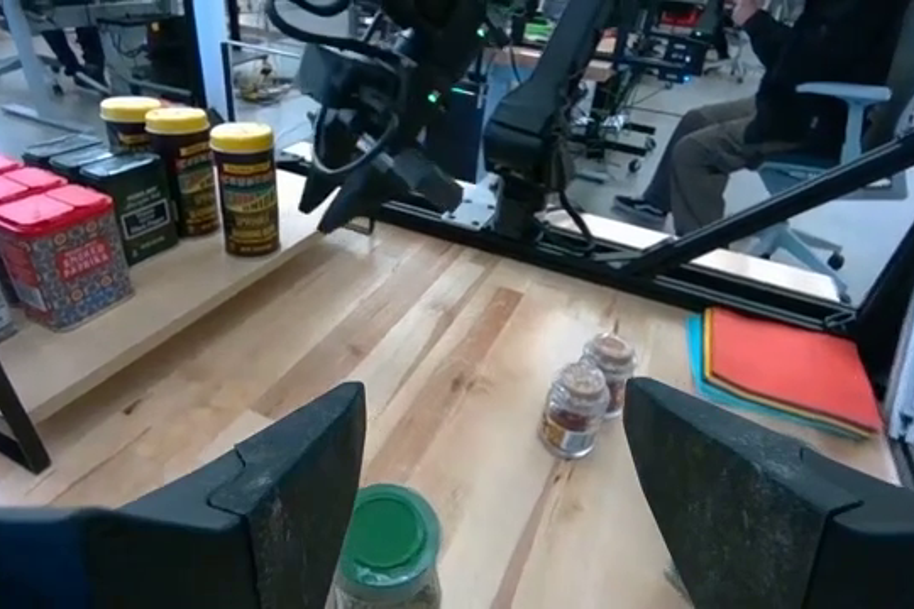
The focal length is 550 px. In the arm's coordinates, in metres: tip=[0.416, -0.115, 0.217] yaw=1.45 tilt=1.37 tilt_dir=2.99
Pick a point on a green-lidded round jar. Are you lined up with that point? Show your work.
Green-lidded round jar: at (386, 540)
Spot straight below the gripper: below the picture
Gap right in the picture ~ -0.017 m
Gap up in the picture ~ 0.046 m
Picture right, in the arm's axes = (cos(yaw), sin(yaw)) = (cos(1.45), sin(1.45)) = (0.121, 0.993)
Picture up, in the arm's axes = (-sin(yaw), cos(yaw)) = (-0.993, 0.121)
Move = gap right * picture right + gap up * picture up = -0.017 * (0.121, 0.993) + 0.046 * (-0.993, 0.121) = (-0.048, -0.011) m
Target = tip + move = (0.416, -0.115) + (-0.048, -0.011) = (0.368, -0.126) m
Length of the move = sqrt((-0.048)**2 + (-0.011)**2) = 0.049 m
Lined up (within 0.02 m)? 0.049 >= 0.02, so no
